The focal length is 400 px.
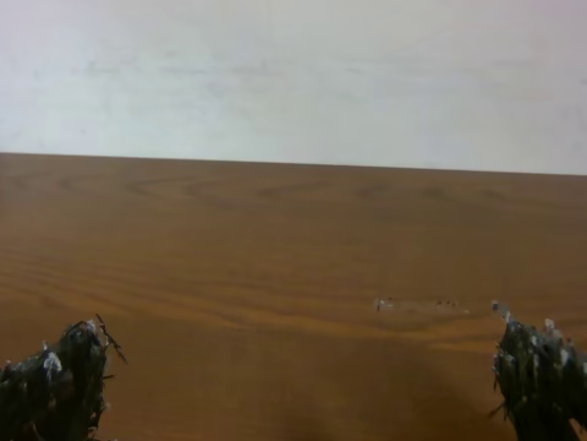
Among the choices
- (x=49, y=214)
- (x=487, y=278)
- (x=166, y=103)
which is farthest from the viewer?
(x=166, y=103)

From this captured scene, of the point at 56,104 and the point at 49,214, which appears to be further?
the point at 56,104

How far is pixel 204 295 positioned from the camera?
0.366m

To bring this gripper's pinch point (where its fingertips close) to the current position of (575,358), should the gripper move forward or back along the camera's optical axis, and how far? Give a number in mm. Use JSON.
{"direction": "back", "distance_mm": 25}

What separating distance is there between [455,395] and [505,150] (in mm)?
407

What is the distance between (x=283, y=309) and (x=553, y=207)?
0.372 meters

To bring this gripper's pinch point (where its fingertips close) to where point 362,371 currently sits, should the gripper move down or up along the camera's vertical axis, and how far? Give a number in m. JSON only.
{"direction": "down", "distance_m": 0.077}

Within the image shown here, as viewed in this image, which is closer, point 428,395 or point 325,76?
point 428,395

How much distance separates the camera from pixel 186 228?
1.542 feet

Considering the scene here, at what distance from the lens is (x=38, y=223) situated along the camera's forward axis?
48.6 cm

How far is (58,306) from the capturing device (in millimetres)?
357

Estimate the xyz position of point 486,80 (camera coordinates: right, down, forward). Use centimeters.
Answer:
(25.4, -18.5, 52.1)

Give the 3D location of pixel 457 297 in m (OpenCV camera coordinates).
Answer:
(0.148, 0.069, 0.357)

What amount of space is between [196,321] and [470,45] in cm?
46.8

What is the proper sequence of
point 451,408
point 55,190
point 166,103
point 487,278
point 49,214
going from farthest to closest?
point 166,103, point 55,190, point 49,214, point 487,278, point 451,408

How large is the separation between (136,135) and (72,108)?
0.364 feet

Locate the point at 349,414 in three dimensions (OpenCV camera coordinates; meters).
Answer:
(0.037, 0.128, 0.263)

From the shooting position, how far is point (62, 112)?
0.642 meters

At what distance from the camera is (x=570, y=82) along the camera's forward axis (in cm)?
50.7

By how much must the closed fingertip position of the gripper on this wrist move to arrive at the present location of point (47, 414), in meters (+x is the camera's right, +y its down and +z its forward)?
(-0.051, 0.006, -0.012)

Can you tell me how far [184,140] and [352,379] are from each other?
474 millimetres

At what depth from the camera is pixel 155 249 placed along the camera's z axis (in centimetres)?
43.3

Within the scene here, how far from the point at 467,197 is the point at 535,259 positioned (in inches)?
5.32

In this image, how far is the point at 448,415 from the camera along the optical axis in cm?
26.0

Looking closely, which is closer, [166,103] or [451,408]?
[451,408]

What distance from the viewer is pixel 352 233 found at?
452 mm

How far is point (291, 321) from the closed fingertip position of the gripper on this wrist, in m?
0.247
